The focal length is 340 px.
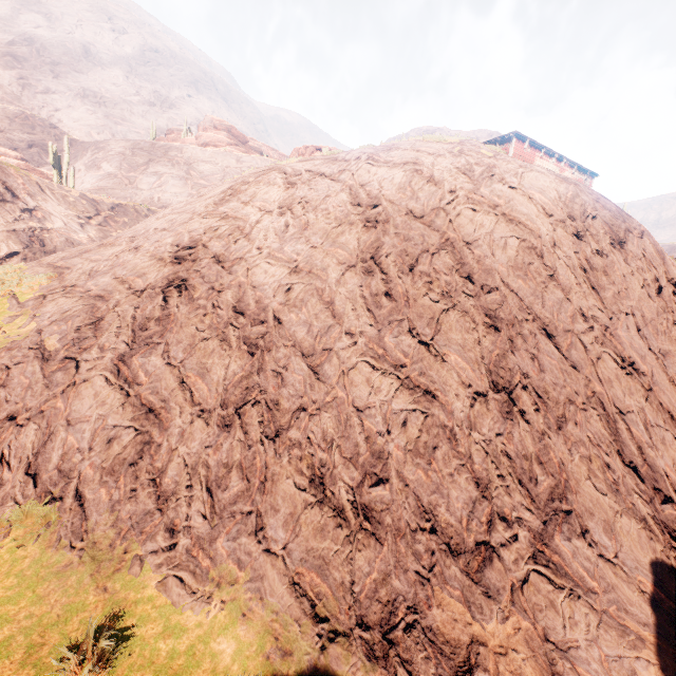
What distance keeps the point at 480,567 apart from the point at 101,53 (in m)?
111

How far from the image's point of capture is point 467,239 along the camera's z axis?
7047mm

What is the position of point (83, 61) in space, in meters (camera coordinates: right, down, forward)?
(-52.19, -56.74, 69.44)

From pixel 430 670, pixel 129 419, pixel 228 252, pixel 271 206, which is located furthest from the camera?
pixel 271 206

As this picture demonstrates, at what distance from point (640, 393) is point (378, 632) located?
5.61m

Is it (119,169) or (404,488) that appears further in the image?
(119,169)

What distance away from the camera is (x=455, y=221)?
7332 mm

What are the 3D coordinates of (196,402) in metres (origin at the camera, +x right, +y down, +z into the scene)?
(-2.21, 1.02, 5.30)

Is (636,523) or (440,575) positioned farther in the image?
(636,523)

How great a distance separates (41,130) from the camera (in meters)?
49.9

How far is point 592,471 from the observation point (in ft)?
16.2

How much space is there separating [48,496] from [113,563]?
4.55 feet

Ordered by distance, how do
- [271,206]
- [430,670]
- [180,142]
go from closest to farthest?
1. [430,670]
2. [271,206]
3. [180,142]

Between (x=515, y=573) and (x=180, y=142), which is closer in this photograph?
(x=515, y=573)

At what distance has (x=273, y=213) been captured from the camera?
28.6 ft

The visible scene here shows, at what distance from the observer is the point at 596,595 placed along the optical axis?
4043 mm

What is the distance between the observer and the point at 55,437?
192 inches

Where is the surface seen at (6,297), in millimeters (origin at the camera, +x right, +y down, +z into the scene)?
(-7267, -892, 7418)

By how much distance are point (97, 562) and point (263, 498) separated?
77.1 inches

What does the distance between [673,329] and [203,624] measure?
350 inches

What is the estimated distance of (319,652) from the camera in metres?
3.34

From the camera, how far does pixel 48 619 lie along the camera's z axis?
11.0 feet

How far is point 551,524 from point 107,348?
289 inches
